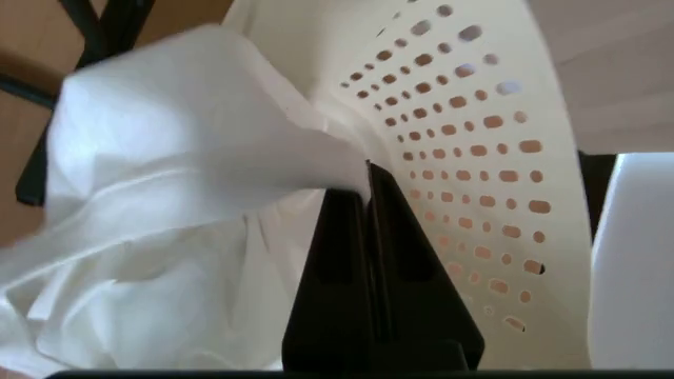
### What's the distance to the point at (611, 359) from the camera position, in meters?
About 0.706 m

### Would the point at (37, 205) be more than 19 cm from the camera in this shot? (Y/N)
Y

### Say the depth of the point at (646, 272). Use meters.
About 0.700 m

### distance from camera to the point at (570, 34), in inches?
About 21.2 in

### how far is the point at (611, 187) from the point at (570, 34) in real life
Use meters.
About 0.459 m

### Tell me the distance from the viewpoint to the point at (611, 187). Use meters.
About 0.804 m

